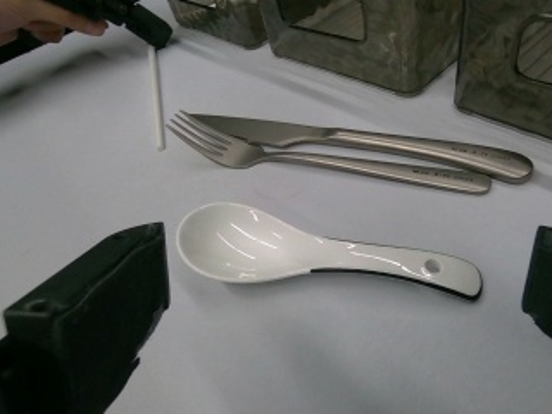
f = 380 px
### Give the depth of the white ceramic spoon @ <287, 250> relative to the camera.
181mm

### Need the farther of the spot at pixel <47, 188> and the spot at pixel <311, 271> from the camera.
The spot at pixel <47, 188>

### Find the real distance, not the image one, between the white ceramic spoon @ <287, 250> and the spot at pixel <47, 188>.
202mm

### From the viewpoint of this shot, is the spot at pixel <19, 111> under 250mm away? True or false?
False

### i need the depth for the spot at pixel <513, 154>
178mm

